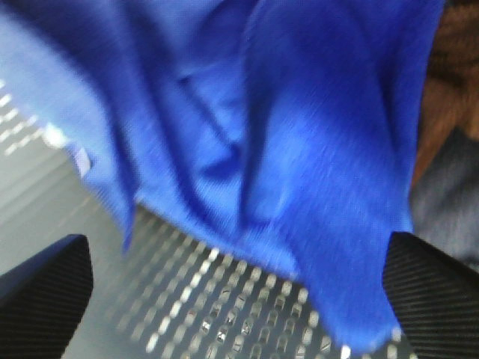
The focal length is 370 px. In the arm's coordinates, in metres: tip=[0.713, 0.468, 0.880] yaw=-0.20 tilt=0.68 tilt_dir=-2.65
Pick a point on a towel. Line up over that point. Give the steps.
Towel: pixel (299, 149)
Spot straight below the gripper: (312, 154)
Error right in the image ≈ -0.006 m
Error up in the image ≈ -0.001 m
Image right, in the arm's axes = (cos(yaw), sin(yaw)) = (cos(-0.20), sin(-0.20)) = (0.980, -0.199)
Image up, in the arm's axes = (-sin(yaw), cos(yaw)) = (0.199, 0.980)
Move = error right · image right + error up · image up = -0.006 · (0.980, -0.199) + (-0.001) · (0.199, 0.980) = (-0.006, 0.000) m
Goal = tip + move = (0.713, 0.468) + (-0.006, 0.000) = (0.707, 0.468) m
Length of the move = √((-0.006)² + 0.000²) = 0.006 m
Lined up already (within 0.02 m)? 0.006 < 0.02, so yes
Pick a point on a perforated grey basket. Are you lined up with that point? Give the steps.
Perforated grey basket: pixel (225, 313)
Spot straight below the gripper: (312, 154)
Error right in the image ≈ -0.020 m
Error up in the image ≈ -0.109 m
Image right, in the arm's axes = (cos(yaw), sin(yaw)) = (cos(-0.20), sin(-0.20)) = (0.980, -0.199)
Image up, in the arm's axes = (-sin(yaw), cos(yaw)) = (0.199, 0.980)
Move = error right · image right + error up · image up = -0.020 · (0.980, -0.199) + (-0.109) · (0.199, 0.980) = (-0.041, -0.103) m
Goal = tip + move = (0.713, 0.468) + (-0.041, -0.103) = (0.672, 0.365) m
Length of the move = √((-0.041)² + (-0.103)²) = 0.111 m
Lined up (within 0.02 m)? 0.111 ≥ 0.02, so no
